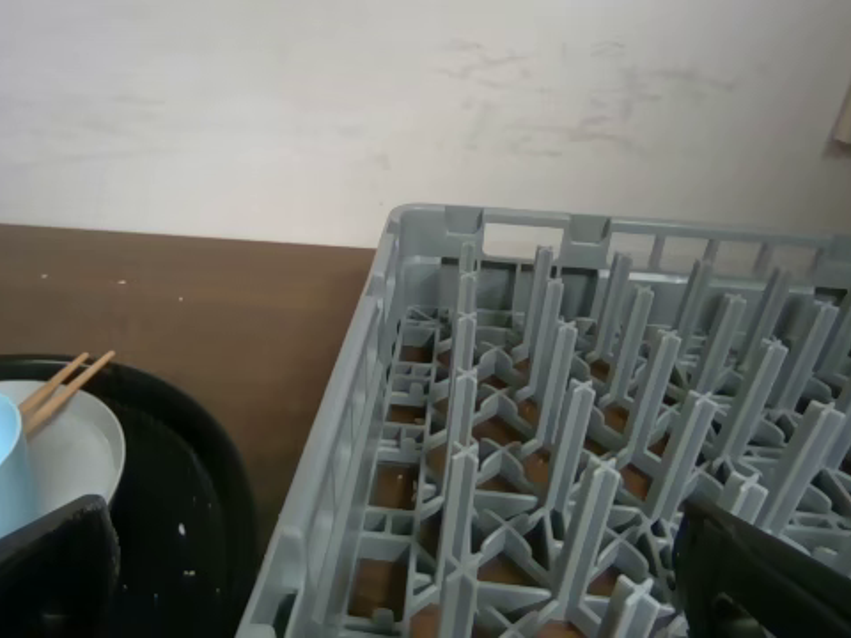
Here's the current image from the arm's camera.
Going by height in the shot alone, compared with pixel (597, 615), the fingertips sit higher.
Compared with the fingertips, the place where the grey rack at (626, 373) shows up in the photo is higher.
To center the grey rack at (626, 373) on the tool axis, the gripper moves 0.157 m right and 0.120 m down.
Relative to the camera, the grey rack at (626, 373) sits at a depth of 0.380 m.
